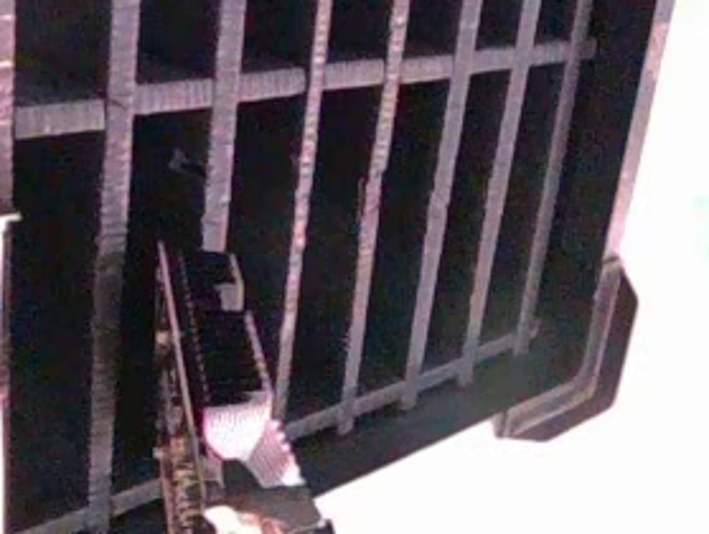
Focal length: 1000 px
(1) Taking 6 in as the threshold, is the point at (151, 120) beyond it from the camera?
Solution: yes
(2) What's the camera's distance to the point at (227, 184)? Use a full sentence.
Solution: From where the picture was taken, the point at (227, 184) is about 12.8 in away.
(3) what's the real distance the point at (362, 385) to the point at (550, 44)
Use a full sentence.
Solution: The vector from the point at (362, 385) to the point at (550, 44) has a length of 6.3 in.
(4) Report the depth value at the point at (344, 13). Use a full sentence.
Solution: The point at (344, 13) has a depth from the camera of 13.9 in.
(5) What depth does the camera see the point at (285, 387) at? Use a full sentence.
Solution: The range from the camera to the point at (285, 387) is 15.0 in.
